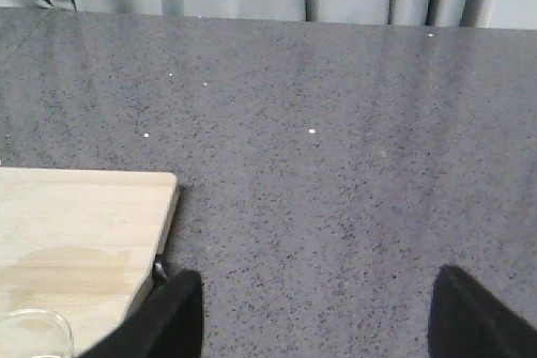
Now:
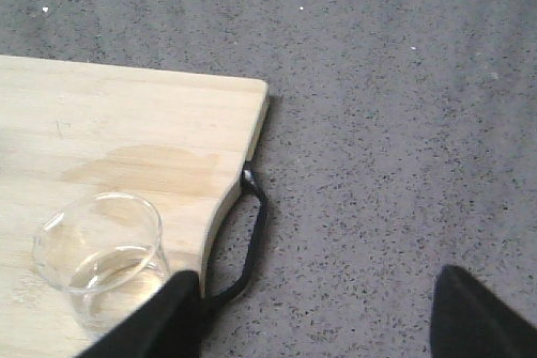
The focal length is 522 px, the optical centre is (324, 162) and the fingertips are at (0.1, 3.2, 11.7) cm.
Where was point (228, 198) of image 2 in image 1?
[140, 293]
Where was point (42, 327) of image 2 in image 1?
out of view
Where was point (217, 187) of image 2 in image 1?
[129, 283]
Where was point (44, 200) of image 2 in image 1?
out of view
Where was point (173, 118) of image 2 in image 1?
[85, 217]
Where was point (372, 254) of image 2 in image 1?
[278, 333]
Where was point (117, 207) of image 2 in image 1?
[29, 322]
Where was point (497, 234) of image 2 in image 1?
[388, 302]
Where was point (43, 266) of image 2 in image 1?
out of view
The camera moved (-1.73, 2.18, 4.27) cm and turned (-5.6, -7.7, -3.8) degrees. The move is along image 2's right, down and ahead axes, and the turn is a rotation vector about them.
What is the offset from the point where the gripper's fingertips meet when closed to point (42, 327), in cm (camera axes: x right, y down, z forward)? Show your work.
Same point in image 1: out of view, so can't triangulate
Depth by eye ~ 24.8 cm
Right of the camera ~ -13.3 cm
Down from the camera ~ 7.7 cm
From the fingertips = (right, down, depth) - fingertips = (-13.3, 7.7, 24.8) - (0.1, 3.2, 11.7) = (-13.4, 4.5, 13.1) cm
If I closed now, would that point be between the fingertips? no
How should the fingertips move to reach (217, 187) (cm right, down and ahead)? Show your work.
Same point in image 1: (129, 283)
Lens distortion: small
With the camera's turn undone = (129, 283) rotated by (5.6, 7.7, 3.8) degrees = (203, 216)
Parallax in y = 216 - 187 = 29 px
Pixels from centre = 216 - 162 = 54 px
Depth = (focal length * move down - pixels from centre * move ahead) / parallax = (522 * 2.18 - 54 * 4.27) / 29 = (1137.96 - 230.58) / 29 = 907.38 / 29 = 31.3 cm
Right of the camera = (x - centre x) * depth / focal length = (217 - 324) * 31.3 / 522 = -6.4 cm
Down from the camera = (y - centre y) * depth / focal length = (187 - 162) * 31.3 / 522 = 1.5 cm
From the fingertips = (right, down, depth) - fingertips = (-6.4, 1.5, 31.3) - (0.1, 3.2, 11.7) = (-6.5, -1.7, 19.6) cm
If I closed now, would that point be between the fingertips? no
